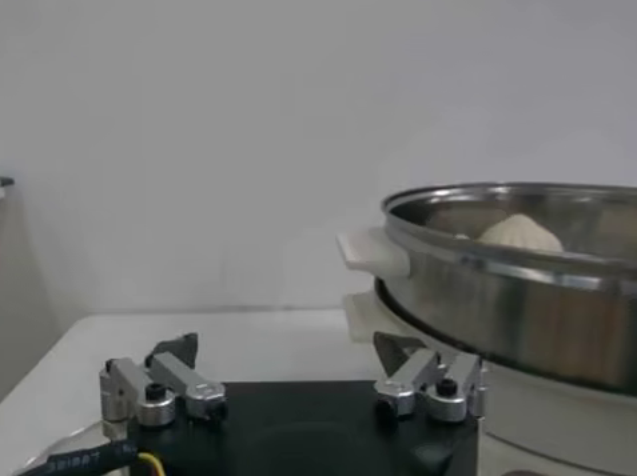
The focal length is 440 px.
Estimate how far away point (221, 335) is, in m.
0.62
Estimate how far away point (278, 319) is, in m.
0.66
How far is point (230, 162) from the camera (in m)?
0.64
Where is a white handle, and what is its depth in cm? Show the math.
Position in the image: (374, 256)
Opposite edges: (343, 258), (402, 250)
Size in pixels = √((402 − 343)² + (258 − 250)²) = 60 px
Physical size ≈ 4.3 cm
Distance = focal length × physical size / size in pixels = 440 × 4.3 / 60 = 31.5 cm
